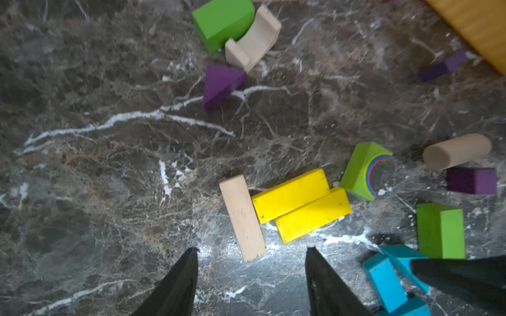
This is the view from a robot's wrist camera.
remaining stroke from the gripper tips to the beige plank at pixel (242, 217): 9 centimetres
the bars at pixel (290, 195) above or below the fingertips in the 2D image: above
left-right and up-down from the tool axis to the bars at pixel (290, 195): 5 centimetres to the right and 4 centimetres down
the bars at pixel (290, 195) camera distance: 20 centimetres
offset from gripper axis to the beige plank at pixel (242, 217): 1 centimetre to the left / 6 centimetres down
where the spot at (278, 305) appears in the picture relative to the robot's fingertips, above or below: below
